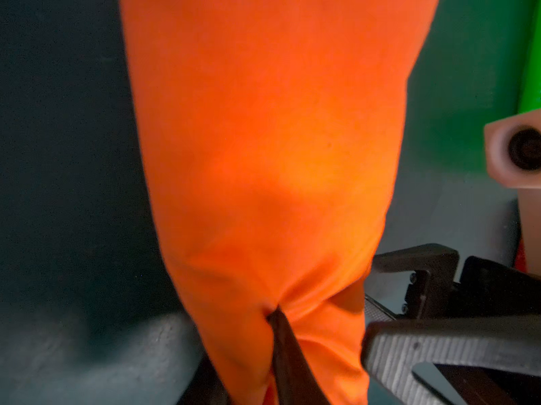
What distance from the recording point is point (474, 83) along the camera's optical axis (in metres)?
0.208

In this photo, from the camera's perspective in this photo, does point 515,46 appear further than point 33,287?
Yes

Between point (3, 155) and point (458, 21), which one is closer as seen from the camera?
point (3, 155)

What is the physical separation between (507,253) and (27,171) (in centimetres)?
44.5

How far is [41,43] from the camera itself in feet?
0.213

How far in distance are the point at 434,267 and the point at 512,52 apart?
235 millimetres

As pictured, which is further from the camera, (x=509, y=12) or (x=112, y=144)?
(x=509, y=12)

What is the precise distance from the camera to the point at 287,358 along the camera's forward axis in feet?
0.227

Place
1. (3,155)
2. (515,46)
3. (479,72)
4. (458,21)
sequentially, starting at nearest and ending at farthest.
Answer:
(3,155) < (458,21) < (479,72) < (515,46)

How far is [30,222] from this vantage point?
0.071 m

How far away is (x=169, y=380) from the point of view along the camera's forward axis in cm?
10.4

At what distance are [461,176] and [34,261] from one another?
0.295 meters

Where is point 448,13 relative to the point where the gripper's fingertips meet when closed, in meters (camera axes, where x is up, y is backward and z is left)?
(0.179, -0.078, -0.137)

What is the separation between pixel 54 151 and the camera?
0.071 m

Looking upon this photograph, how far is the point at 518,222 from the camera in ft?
1.013

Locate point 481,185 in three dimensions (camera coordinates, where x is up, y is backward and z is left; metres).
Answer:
(0.016, -0.242, -0.210)

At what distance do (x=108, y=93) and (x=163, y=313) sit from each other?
0.281 ft

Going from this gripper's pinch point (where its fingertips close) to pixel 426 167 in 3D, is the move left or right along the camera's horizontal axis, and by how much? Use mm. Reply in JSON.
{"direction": "right", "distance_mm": 129}

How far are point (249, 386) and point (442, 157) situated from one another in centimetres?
21.4

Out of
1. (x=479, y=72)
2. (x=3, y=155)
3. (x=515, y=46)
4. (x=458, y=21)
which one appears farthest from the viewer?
(x=515, y=46)

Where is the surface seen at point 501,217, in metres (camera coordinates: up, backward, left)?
(-0.016, -0.280, -0.265)

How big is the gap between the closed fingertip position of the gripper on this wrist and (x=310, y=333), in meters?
0.026

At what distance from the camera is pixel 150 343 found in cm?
9.7

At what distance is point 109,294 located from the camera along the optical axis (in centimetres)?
8.6

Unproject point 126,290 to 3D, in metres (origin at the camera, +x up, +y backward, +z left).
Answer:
(-0.034, -0.089, 0.059)

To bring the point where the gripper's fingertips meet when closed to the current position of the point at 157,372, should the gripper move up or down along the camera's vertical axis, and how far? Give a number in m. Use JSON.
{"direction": "down", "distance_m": 0.023}

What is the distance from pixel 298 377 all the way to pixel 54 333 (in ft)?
0.291
